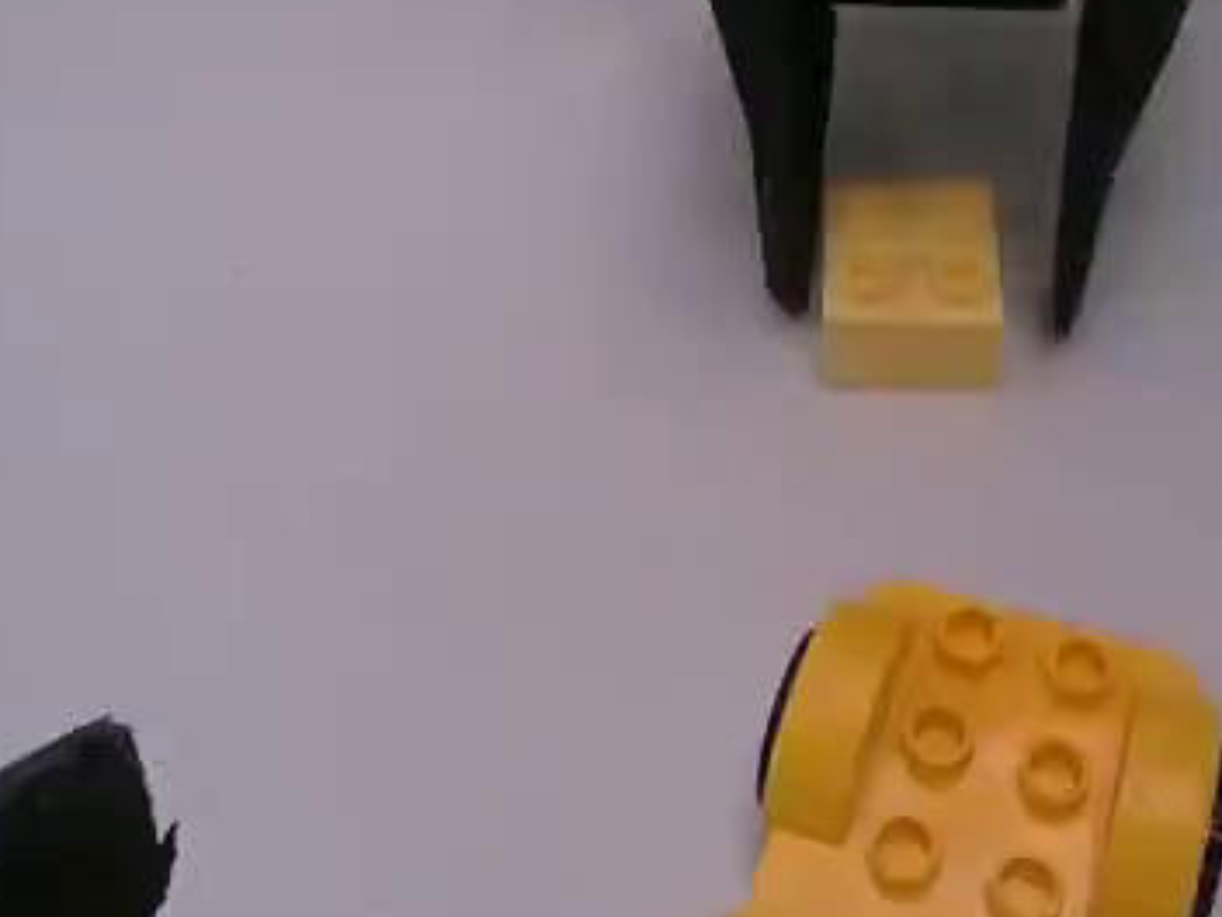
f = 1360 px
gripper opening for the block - 32 mm.
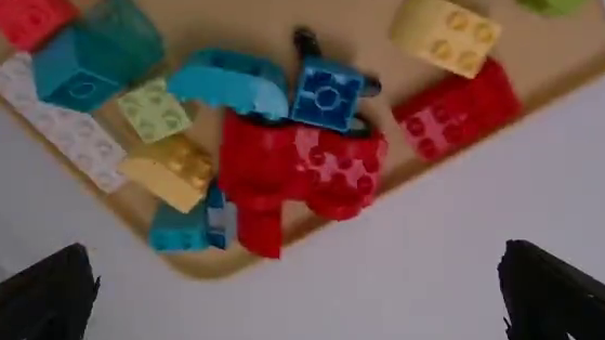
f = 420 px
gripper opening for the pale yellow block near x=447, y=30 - 33 mm.
